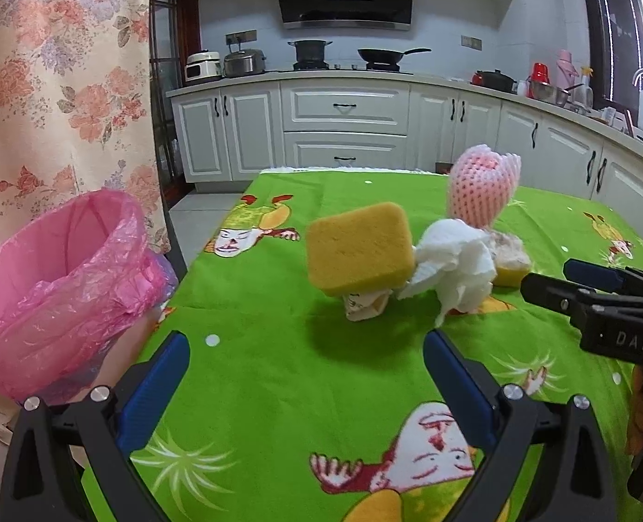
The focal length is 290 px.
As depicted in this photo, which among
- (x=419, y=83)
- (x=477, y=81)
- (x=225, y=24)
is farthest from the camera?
(x=225, y=24)

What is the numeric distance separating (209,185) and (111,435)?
2.06 m

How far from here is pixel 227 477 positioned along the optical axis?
119 millimetres

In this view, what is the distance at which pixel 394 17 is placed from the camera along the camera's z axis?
1363 millimetres

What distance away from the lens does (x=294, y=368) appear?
0.18m

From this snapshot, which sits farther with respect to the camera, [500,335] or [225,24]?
[225,24]

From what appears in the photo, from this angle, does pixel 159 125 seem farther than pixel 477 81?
Yes

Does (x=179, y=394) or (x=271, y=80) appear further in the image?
(x=271, y=80)

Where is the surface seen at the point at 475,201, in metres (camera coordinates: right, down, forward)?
(0.152, -0.058, 0.248)

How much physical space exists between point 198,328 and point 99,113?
47.4cm

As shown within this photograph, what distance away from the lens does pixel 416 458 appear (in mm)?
127

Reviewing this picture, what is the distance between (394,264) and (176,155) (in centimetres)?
220.8

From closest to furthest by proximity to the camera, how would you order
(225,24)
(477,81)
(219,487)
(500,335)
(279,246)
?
1. (219,487)
2. (500,335)
3. (279,246)
4. (477,81)
5. (225,24)

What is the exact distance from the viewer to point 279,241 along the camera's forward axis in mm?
296

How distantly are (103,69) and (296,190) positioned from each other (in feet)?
1.50

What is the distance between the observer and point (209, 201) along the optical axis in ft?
5.96

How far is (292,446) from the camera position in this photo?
13.7 cm

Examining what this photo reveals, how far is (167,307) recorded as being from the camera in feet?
0.72

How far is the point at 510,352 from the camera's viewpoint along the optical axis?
0.572 ft

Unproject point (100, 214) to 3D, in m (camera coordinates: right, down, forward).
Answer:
(-0.259, -0.054, 0.260)

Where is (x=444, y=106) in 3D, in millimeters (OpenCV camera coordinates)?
(717, -875, 1352)

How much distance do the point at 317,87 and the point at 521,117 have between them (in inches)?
45.16

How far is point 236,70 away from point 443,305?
1.95 meters
